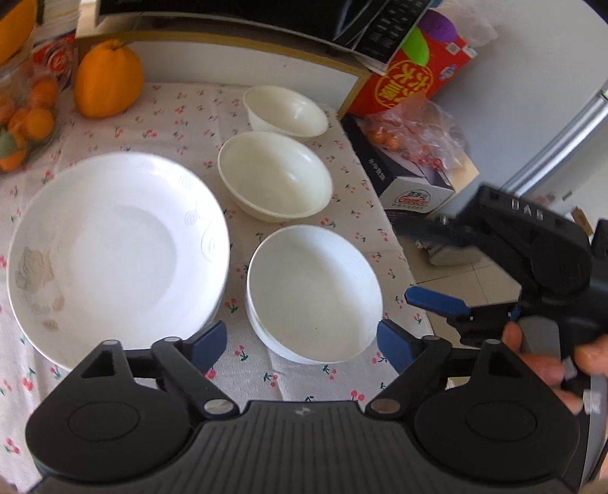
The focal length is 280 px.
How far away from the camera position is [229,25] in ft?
1.068

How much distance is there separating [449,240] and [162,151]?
0.287 metres

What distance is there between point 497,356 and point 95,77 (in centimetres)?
39.2

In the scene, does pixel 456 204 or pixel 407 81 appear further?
pixel 456 204

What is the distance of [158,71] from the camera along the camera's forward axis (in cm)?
31.9

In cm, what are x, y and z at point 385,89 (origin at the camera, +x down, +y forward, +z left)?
(-42.3, 59.1, -20.9)

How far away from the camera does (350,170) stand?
375mm

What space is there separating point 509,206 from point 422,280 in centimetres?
75.6

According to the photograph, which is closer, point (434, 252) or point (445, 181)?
point (445, 181)

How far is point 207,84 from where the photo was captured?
359mm

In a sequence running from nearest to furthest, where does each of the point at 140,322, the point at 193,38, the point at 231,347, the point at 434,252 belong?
the point at 140,322
the point at 231,347
the point at 193,38
the point at 434,252

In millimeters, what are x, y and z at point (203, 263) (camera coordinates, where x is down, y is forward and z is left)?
(3, 197, 70)

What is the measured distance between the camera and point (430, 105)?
561 millimetres

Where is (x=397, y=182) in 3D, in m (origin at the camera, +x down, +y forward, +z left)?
(-0.173, 0.596, -0.216)

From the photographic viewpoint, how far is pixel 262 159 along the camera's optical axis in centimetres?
29.4

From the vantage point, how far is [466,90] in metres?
0.587

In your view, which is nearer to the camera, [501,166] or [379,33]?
[379,33]

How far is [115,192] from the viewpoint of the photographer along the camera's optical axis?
204 mm

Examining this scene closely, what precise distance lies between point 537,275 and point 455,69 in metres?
0.700

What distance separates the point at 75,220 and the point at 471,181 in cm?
83.4

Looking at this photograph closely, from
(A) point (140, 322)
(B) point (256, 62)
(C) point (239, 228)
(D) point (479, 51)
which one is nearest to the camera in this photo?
(A) point (140, 322)

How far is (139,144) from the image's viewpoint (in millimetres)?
259

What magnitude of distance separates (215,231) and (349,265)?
11.2cm
